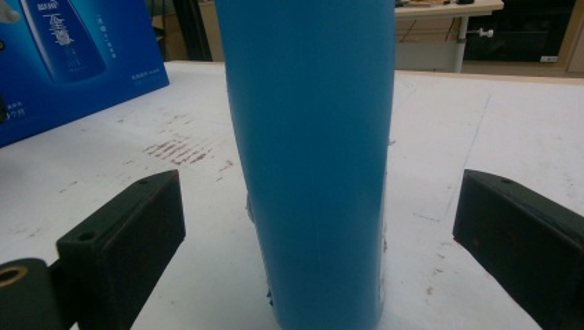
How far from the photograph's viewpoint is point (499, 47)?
6.067 ft

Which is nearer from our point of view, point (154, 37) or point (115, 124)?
point (115, 124)

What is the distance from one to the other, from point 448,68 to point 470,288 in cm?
170.9

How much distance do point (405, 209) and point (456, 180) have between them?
0.055 meters

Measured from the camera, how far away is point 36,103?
0.404 metres

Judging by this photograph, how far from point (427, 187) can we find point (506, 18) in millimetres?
2119

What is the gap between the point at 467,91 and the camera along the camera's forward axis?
39.2 centimetres

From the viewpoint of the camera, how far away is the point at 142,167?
30.1cm

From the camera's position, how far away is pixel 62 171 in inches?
12.41

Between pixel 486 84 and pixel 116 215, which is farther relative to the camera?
pixel 486 84

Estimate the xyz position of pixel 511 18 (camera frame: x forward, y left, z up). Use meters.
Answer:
(1.738, -1.285, 0.856)

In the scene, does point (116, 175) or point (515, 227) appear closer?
point (515, 227)

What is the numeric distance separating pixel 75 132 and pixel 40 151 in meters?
0.049

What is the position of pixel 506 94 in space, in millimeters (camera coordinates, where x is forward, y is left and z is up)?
(372, -268, 88)

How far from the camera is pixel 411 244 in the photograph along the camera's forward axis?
0.609 ft

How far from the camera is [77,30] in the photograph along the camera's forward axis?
428mm

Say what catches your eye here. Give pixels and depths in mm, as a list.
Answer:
- blue box (72, 62): 428 mm

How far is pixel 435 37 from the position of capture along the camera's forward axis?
1.582 metres
